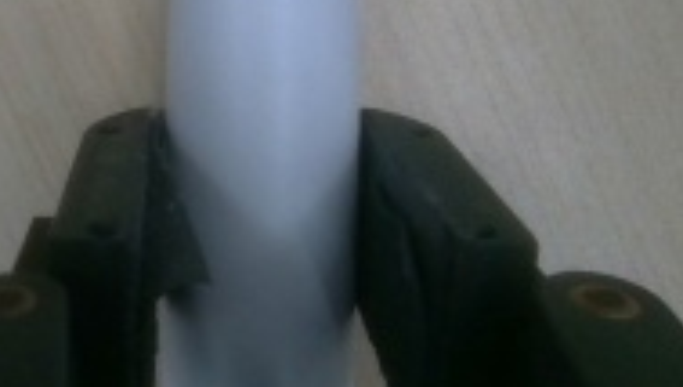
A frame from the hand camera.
Prompt: How far is point 504,327 from the spot seen at 261,66 (centimeters)? Roughly is fine.
Response: 3

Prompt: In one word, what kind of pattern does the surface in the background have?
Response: Woodgrain

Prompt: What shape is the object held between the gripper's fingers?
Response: Long and cylindrical

Prompt: Less than 20 centimeters from the camera: is that where point 99,283 is? Yes or no?
Response: yes

Prompt: Estimate the camera's range to point 504,327. In centimeters, please. Roughly is fine.
Response: 8

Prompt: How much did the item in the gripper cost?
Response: The photo doesn't show what it cost, so I can't tell.

